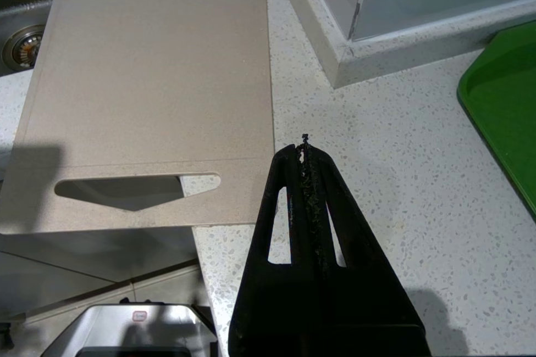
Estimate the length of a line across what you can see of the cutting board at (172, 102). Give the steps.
Physical span ≈ 25.2 cm
Edges: (25, 102), (271, 102)
Apparent span = 271 - 25 = 246 px
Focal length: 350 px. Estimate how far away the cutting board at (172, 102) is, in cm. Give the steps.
Depth = focal length * physical span / apparent span = 350 * 25.2 / 246 = 35.9 cm
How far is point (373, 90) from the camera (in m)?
0.355
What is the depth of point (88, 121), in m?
0.346
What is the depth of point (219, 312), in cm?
27.7
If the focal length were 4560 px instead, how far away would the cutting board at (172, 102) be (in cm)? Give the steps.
Depth = focal length * physical span / apparent span = 4560 * 25.2 / 246 = 467.1 cm
